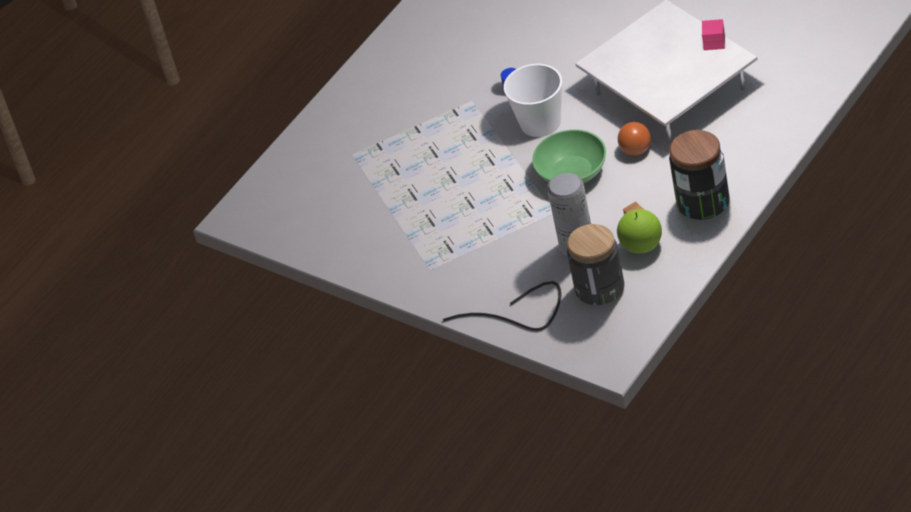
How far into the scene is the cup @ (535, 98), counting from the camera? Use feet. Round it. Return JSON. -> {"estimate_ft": 14}
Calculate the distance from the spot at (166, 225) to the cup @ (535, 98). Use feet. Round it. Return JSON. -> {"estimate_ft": 5}
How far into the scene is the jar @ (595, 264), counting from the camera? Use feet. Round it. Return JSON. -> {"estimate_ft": 13}
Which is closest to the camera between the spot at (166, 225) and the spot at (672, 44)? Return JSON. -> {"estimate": "spot at (672, 44)"}
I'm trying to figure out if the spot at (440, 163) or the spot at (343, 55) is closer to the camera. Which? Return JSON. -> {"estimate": "spot at (440, 163)"}
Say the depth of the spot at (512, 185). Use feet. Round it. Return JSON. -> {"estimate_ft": 14}
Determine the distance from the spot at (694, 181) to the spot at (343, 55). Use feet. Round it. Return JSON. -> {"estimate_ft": 6}
